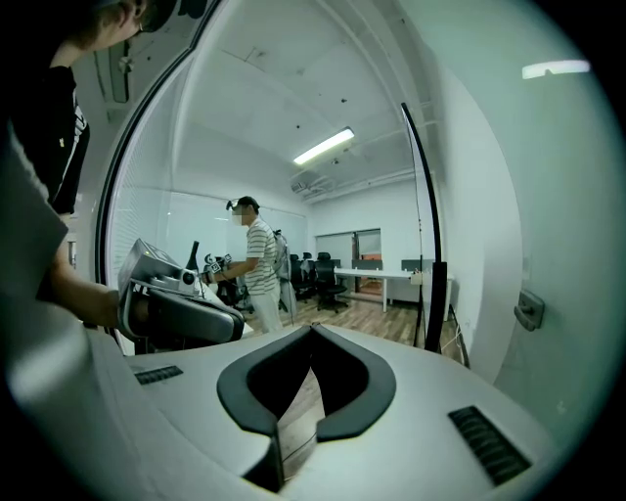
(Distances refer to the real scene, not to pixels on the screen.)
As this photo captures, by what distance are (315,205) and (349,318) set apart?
133.46 inches

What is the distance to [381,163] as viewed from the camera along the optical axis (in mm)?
3109

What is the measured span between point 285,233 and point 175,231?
2.458 m

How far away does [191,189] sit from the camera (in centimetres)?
221.6

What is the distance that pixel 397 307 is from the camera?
268.4 cm

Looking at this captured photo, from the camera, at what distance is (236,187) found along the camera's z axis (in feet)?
9.478

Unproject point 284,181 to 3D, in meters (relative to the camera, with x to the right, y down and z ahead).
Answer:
(-0.803, -1.907, 3.830)

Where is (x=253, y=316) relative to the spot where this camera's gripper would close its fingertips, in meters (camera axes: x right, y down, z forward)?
(-1.114, 1.200, 2.441)

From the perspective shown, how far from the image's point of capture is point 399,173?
259.1 cm

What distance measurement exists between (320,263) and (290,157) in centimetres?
279.6

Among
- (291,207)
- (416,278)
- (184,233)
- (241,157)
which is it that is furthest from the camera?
(291,207)

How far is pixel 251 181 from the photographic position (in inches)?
124.36

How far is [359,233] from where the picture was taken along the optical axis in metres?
3.591

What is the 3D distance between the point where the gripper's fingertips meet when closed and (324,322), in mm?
2510

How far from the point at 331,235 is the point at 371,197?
1.503 meters

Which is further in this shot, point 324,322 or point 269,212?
point 269,212

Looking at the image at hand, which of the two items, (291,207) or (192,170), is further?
(291,207)

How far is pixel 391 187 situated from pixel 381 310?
2.666 meters

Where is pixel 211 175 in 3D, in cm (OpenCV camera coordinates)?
(-208.3, -153.7, 249.8)

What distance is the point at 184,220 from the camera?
7.133 ft

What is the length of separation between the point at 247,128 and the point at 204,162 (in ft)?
3.770

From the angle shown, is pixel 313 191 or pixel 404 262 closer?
pixel 404 262

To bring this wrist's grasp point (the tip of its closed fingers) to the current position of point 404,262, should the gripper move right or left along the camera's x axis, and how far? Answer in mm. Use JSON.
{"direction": "right", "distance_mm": 1829}

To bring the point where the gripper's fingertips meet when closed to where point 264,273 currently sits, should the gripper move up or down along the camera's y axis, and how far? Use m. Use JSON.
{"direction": "down", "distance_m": 0.142}

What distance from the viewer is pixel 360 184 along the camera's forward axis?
314.4 centimetres

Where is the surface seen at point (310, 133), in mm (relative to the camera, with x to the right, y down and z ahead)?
(-54, -2443, 2618)

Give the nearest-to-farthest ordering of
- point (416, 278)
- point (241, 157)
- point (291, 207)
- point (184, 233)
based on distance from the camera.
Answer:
point (416, 278), point (184, 233), point (241, 157), point (291, 207)
